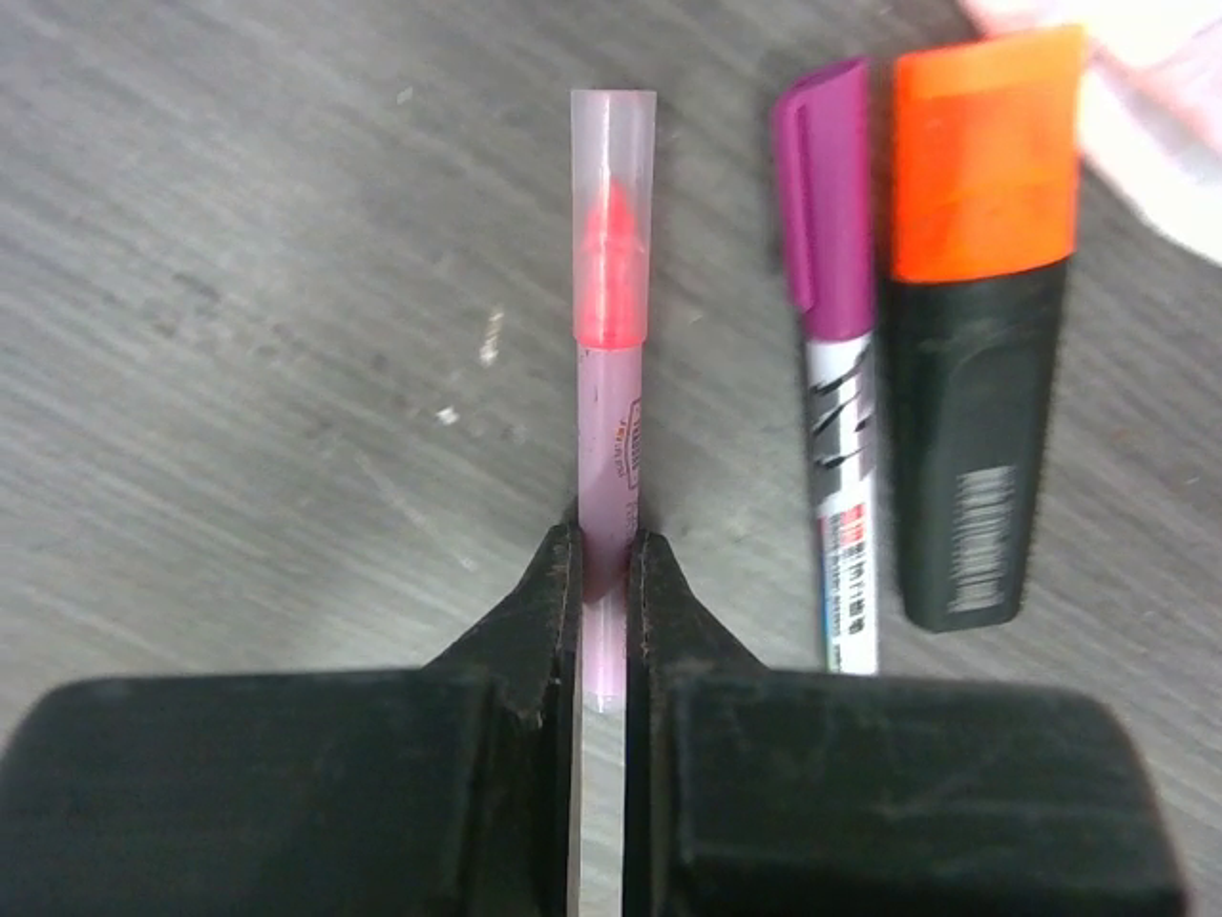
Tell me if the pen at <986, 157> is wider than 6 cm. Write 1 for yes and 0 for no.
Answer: 0
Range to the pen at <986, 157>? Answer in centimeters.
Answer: The pen at <986, 157> lies at roughly 11 cm from the camera.
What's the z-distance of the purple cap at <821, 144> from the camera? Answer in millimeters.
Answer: The purple cap at <821, 144> has a depth from the camera of 110 mm.
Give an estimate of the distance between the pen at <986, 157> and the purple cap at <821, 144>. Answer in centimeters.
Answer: Measured in 3D, the distance from the pen at <986, 157> to the purple cap at <821, 144> is 2 cm.
